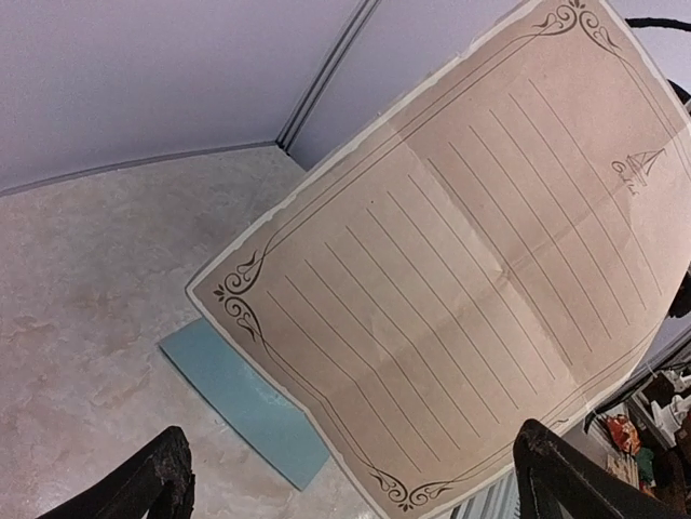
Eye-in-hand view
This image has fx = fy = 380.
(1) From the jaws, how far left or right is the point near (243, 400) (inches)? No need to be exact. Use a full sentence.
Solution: Seen from the wrist camera, the point near (243, 400) is offset from the fingertips by 4 in left.
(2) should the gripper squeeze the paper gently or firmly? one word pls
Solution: Gently
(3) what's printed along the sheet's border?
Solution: It has a thin dark line border with curly scroll flourishes at the corners.
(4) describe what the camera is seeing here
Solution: A large beige sheet of lined stationery is tilted in front of the camera, with a flat blue-green piece lying on a mottled pale surface behind it and some clutter at the lower right.
